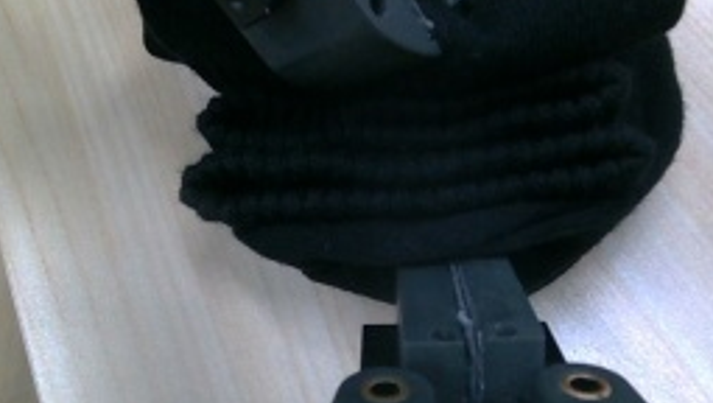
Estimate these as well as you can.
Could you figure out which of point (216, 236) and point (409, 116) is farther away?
Checking point (216, 236) against point (409, 116), the farther from the camera turns out to be point (216, 236).
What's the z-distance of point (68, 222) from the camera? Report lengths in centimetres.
Seen from the camera, point (68, 222) lies at a depth of 13.6 cm.
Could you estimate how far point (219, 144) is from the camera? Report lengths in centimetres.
Point (219, 144) lies at roughly 10.0 cm from the camera.
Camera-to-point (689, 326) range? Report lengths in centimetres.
Looking through the camera, point (689, 326) is about 10.6 cm away.
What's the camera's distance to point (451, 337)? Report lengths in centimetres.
Point (451, 337) appears at a camera distance of 6.6 cm.
